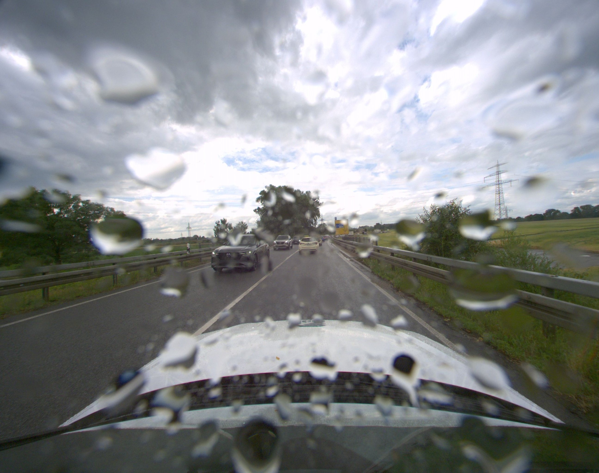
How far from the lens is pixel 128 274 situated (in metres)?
8.57

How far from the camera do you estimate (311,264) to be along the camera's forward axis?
1185 centimetres

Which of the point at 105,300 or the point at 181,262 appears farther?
the point at 181,262

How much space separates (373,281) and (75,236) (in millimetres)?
35698

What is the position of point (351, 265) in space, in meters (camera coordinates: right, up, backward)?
(2.42, -1.49, -11.29)

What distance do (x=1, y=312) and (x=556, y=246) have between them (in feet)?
221

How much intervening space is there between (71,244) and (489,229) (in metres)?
34.9

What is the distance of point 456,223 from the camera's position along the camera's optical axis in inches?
354

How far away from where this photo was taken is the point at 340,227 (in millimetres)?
68726

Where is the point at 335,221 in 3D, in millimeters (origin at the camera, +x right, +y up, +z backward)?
(9863, 4140, -68888)

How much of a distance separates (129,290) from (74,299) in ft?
3.92

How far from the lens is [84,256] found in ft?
76.4

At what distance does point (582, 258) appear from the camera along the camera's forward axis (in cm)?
3211

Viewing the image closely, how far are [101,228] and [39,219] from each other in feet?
16.9

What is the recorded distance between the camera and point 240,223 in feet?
248

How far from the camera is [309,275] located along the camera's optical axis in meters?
8.70

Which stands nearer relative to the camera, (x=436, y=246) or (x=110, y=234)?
(x=436, y=246)

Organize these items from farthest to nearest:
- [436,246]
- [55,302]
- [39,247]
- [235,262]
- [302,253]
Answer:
[39,247]
[302,253]
[235,262]
[436,246]
[55,302]

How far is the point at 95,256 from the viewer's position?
28.9m

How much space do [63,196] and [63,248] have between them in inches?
235

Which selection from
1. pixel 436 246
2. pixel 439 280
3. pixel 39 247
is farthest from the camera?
pixel 39 247

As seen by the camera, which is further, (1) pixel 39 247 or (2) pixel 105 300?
(1) pixel 39 247

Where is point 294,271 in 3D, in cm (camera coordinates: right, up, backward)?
(-40, -155, -975)
